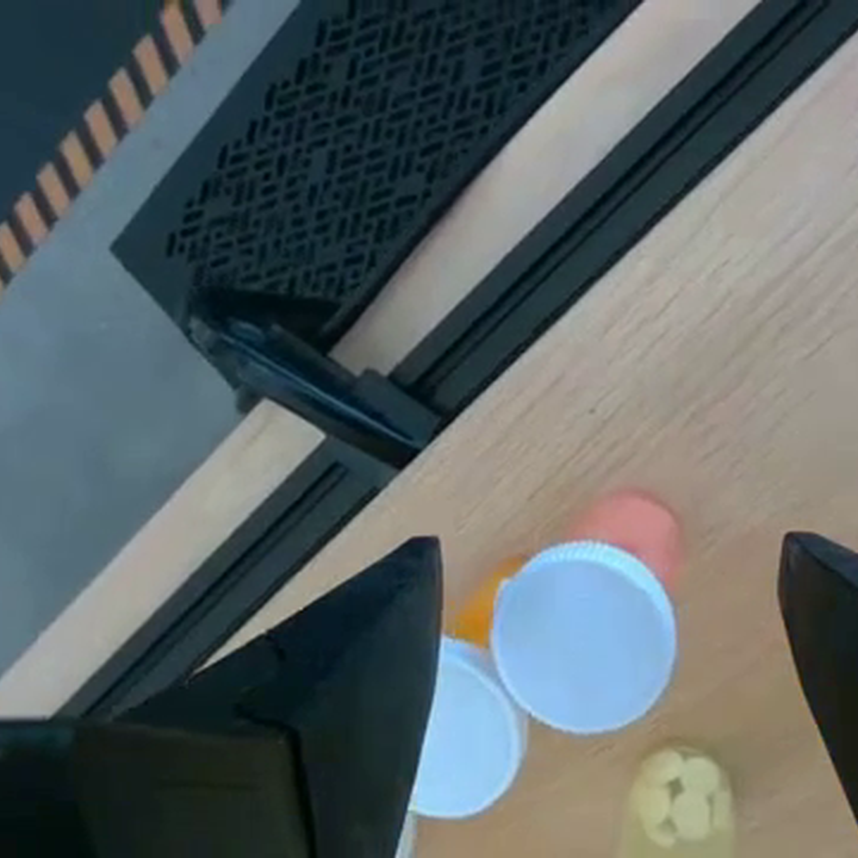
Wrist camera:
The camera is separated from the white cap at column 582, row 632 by 11 centimeters.
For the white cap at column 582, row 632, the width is 3 centimeters.
